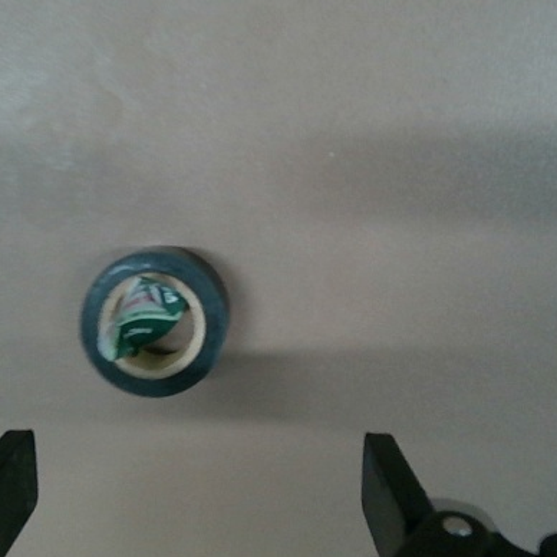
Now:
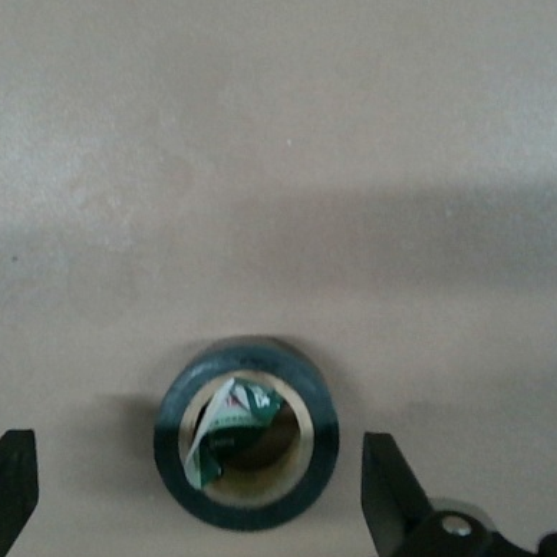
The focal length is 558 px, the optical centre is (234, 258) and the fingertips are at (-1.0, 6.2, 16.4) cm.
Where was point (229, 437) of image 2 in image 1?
[146, 327]
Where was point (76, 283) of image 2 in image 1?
[25, 195]
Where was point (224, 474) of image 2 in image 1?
[138, 354]
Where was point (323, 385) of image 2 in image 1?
[218, 288]
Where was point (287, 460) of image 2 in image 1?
[188, 345]
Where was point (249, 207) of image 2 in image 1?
[168, 140]
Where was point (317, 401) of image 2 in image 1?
[211, 300]
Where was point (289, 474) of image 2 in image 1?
[185, 355]
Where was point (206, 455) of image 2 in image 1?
[123, 338]
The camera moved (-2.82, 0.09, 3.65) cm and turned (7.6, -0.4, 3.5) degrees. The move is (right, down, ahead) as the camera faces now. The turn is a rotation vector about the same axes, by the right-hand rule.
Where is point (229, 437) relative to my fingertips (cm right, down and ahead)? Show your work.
Same point in image 1: (146, 327)
Lens distortion: small
With the camera's turn undone = (146, 327) rotated by (-7.6, 0.4, -3.5) degrees = (155, 409)
Disparity in x = 155 - 229 = -74 px
Pixels from centre = 155 - 234 = -79 px
Depth = (focal length * move right - pixels from centre * move ahead) / disparity = (558 * (-2.82) - (-79) * 3.65) / (-74) = (-1573.56 - (-288.35)) / (-74) = -1285.21 / (-74) = 17.4 cm
Right of the camera = (x - centre x) * depth / focal length = (229 - 234) * 17.4 / 558 = -0.2 cm
Down from the camera = (y - centre y) * depth / focal length = (437 - 258) * 17.4 / 558 = 5.6 cm
From the fingertips = (right, down, depth) - fingertips = (-0.2, 5.6, 17.4) - (-1.0, 6.2, 16.4) = (0.8, -0.6, 1.0) cm
Would closing now pinch that exact spot? maybe
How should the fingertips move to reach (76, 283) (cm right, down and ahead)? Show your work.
Same point in image 1: (25, 195)
Lens distortion: small
With the camera's turn undone = (25, 195) rotated by (-7.6, 0.4, -3.5) degrees = (29, 282)
Disparity in x = 29 - 76 = -47 px
Pixels from centre = 29 - 234 = -205 px
Depth = (focal length * move right - pixels from centre * move ahead) / disparity = (558 * (-2.82) - (-205) * 3.65) / (-47) = (-1573.56 - (-748.25)) / (-47) = -825.31 / (-47) = 17.6 cm
Right of the camera = (x - centre x) * depth / focal length = (76 - 234) * 17.6 / 558 = -5.0 cm
Down from the camera = (y - centre y) * depth / focal length = (283 - 258) * 17.6 / 558 = 0.8 cm
From the fingertips = (right, down, depth) - fingertips = (-5.0, 0.8, 17.6) - (-1.0, 6.2, 16.4) = (-4.0, -5.4, 1.2) cm
Would closing now pinch that exact spot? no
